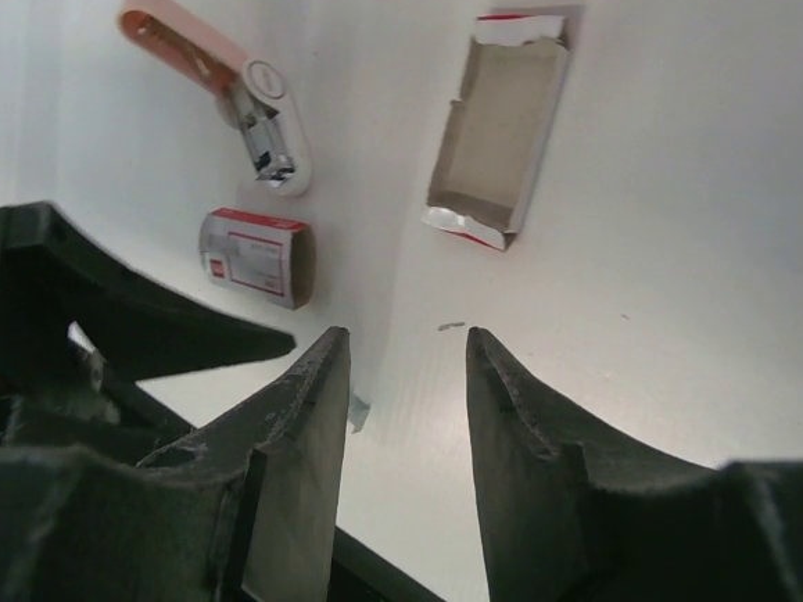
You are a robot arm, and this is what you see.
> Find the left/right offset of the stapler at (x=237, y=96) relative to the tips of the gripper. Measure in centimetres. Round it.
left: 8 cm
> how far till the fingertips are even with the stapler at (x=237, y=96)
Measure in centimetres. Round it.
16 cm
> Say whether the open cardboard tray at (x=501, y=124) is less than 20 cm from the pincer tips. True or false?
true
